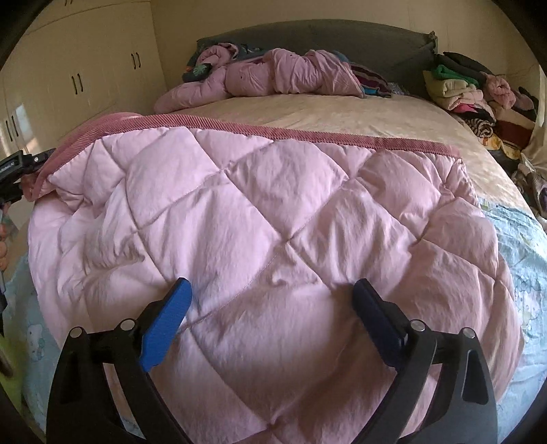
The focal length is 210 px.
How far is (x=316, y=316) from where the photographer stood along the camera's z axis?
95mm

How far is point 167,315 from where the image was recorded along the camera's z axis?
2.96 inches

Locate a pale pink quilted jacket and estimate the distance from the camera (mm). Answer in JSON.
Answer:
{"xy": [291, 222], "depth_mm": 124}

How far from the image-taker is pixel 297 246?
0.384 ft

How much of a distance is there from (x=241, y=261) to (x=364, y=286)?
65mm

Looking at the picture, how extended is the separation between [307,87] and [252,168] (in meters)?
1.040

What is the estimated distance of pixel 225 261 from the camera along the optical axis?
10.9 centimetres

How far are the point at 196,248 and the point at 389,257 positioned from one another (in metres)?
0.113

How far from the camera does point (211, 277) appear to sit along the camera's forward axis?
106mm

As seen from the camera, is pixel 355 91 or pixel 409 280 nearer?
pixel 409 280

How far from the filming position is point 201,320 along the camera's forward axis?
0.097 metres

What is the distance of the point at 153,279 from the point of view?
0.335 ft

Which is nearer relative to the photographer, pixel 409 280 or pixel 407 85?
pixel 409 280

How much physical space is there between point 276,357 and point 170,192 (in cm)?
11.6

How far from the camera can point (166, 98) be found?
1.089m

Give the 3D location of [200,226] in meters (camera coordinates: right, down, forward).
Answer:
(-0.042, 0.002, 0.120)

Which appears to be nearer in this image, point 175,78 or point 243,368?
point 243,368

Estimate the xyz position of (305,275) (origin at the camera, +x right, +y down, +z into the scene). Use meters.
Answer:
(0.017, 0.027, 0.107)
